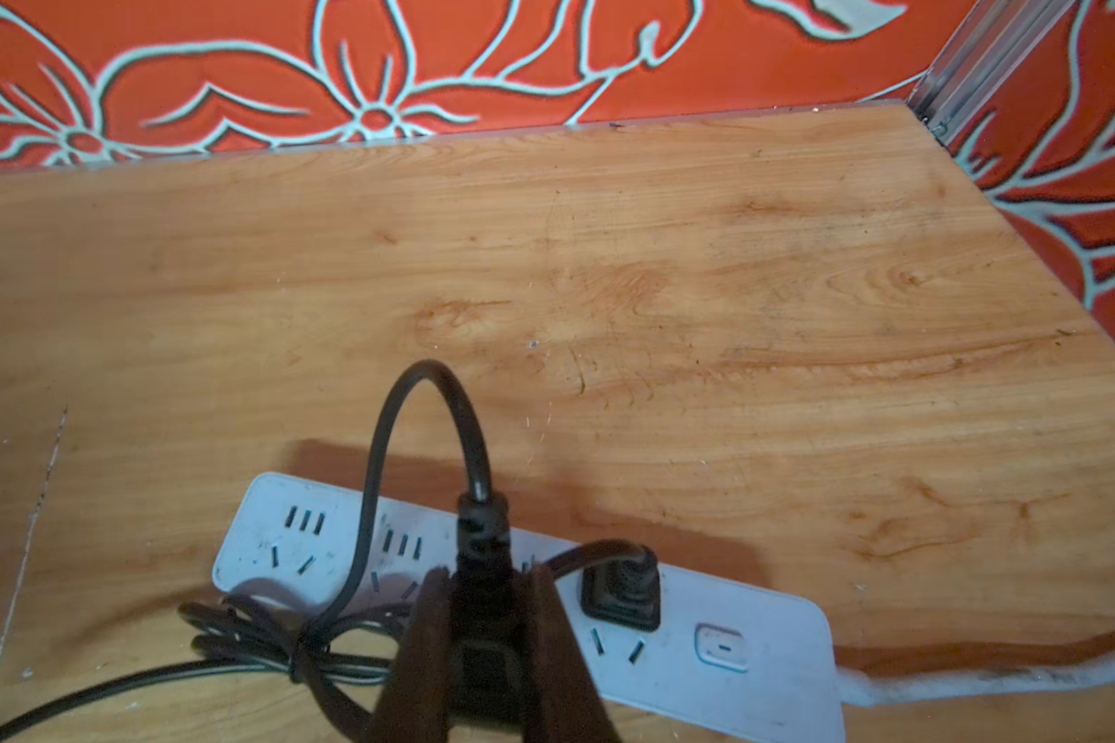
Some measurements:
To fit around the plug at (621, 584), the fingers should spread 3 cm.
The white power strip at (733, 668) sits 16 cm from the camera.
